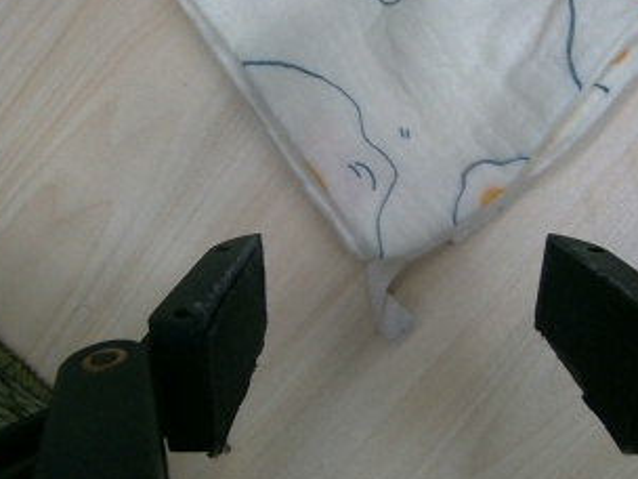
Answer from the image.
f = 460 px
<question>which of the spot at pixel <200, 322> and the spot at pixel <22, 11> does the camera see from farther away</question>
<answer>the spot at pixel <22, 11></answer>
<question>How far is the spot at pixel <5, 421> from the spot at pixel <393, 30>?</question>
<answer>18.7 cm</answer>
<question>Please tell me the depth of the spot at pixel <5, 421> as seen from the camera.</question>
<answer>16.3 cm</answer>
